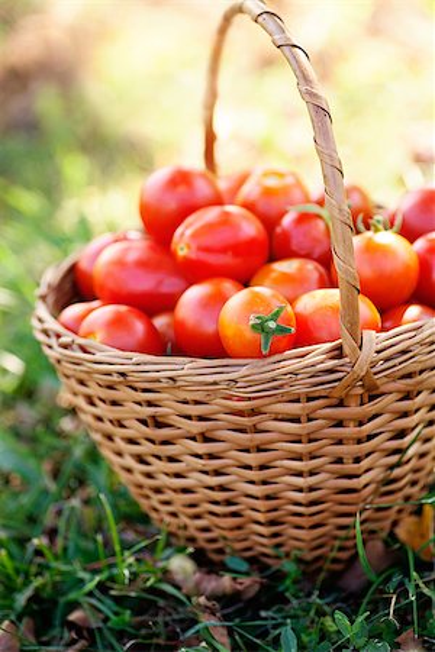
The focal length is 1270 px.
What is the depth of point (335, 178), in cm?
69.8
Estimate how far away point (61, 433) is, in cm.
101.8
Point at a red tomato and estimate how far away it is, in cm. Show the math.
Location: (221, 244)
Edge pixels: (173, 247), (267, 241)
Apparent span = sqrt((267 - 173)^2 + (247 - 241)^2) = 94 px
Physical span: about 6.1 cm
Distance from the camera = focal length * physical span / apparent span = 1270 * 6.1 / 94 = 82.4 cm
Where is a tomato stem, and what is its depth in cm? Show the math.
Location: (268, 328)
Edge pixels: (261, 352), (280, 306)
Apparent span = sqrt((280 - 261)^2 + (352 - 306)^2) = 50 px
Physical span: about 2.8 cm
Distance from the camera = focal length * physical span / apparent span = 1270 * 2.8 / 50 = 71.1 cm
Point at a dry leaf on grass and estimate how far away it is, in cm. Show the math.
Location: (209, 580)
Edge pixels: (168, 568), (255, 591)
Apparent span = sqrt((255 - 168)^2 + (591 - 568)^2) = 90 px
Physical span: about 5.8 cm
Distance from the camera = focal length * physical span / apparent span = 1270 * 5.8 / 90 = 81.8 cm
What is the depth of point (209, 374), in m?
0.72
